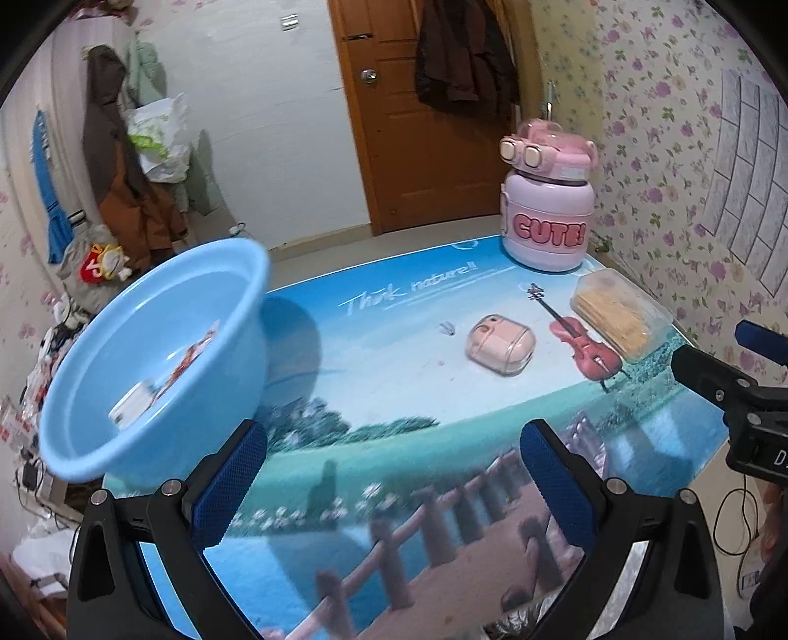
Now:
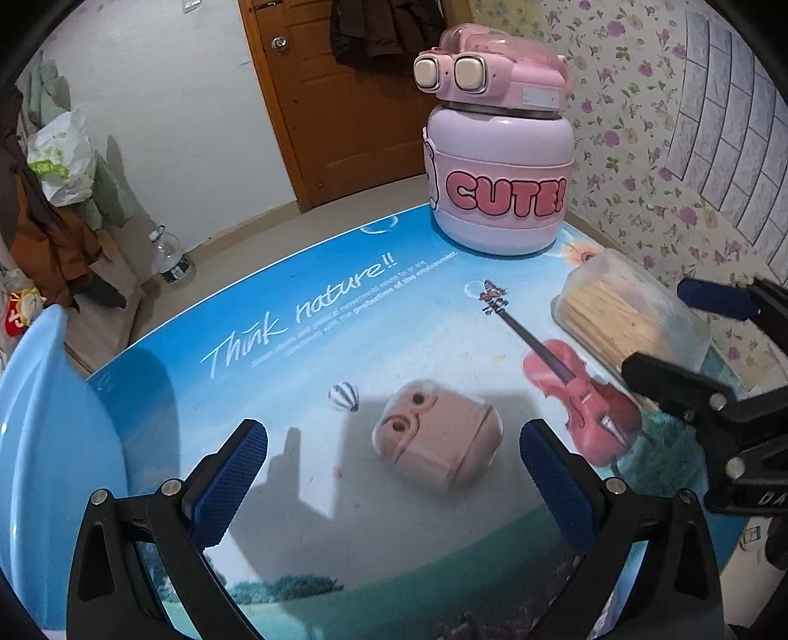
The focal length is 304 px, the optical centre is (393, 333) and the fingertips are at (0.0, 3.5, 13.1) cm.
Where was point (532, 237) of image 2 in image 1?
[563, 259]
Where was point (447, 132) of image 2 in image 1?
[516, 189]
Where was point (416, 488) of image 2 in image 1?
[487, 370]
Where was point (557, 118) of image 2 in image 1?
[583, 185]
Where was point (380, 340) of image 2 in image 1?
[468, 304]
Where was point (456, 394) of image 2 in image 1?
[512, 321]
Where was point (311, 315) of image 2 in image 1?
[422, 288]
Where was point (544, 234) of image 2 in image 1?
[571, 259]
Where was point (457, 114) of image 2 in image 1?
[523, 179]
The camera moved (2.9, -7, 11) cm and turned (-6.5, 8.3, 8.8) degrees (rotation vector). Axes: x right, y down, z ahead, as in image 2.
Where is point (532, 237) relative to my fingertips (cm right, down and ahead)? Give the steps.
Same point in image 1: (563, 259)
Lens distortion: too large to triangulate
Depth: about 18.3 cm
Right of the camera: about 9.4 cm
Down from the camera: about -6.6 cm
From the fingertips = (right, down, depth) - fingertips = (9.4, -6.6, 18.3) - (0.0, 3.5, 13.1) = (9.4, -10.1, 5.2) cm
Between the fingers? no
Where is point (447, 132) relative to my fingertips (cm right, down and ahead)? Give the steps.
Same point in image 1: (516, 189)
Lens distortion: too large to triangulate
Depth: about 15.2 cm
Right of the camera: about 3.3 cm
Down from the camera: about -12.2 cm
From the fingertips = (right, down, depth) - fingertips = (3.3, -12.2, 15.2) - (0.0, 3.5, 13.1) = (3.3, -15.7, 2.1) cm
Between the fingers? no
